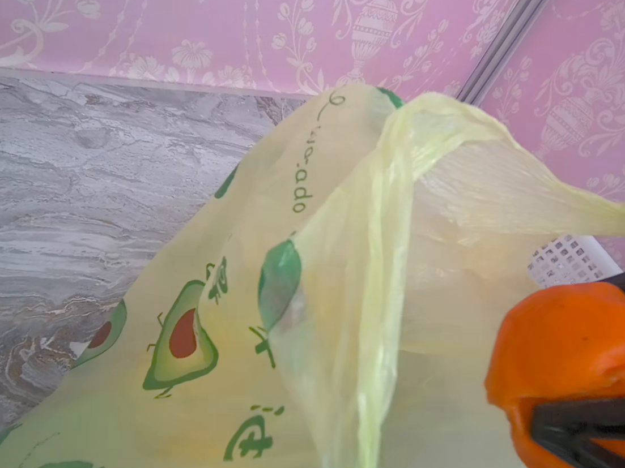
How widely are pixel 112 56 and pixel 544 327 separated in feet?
1.785

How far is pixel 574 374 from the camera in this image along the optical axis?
0.123 m

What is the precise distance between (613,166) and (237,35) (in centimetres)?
66.0

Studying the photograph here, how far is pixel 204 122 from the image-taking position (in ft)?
1.619

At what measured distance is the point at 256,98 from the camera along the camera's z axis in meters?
0.569

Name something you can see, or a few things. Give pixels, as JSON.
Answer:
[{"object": "plastic bag", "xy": [138, 435]}]

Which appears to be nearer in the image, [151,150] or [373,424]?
[373,424]

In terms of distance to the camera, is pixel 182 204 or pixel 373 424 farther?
pixel 182 204

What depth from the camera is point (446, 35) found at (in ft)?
2.284

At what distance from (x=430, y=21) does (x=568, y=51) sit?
27.1 cm

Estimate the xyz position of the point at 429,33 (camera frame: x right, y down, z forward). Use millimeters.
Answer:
(214, -339, 674)

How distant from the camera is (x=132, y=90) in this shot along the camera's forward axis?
19.08 inches

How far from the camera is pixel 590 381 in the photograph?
12.0cm

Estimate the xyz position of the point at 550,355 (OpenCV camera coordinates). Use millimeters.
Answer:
(86, 41, 130)

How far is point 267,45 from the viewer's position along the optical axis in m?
0.568

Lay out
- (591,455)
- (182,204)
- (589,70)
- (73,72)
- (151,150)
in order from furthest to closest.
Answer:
(589,70) → (73,72) → (151,150) → (182,204) → (591,455)

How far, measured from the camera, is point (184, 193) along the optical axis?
41.0 centimetres

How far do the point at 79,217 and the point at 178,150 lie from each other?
0.427 feet
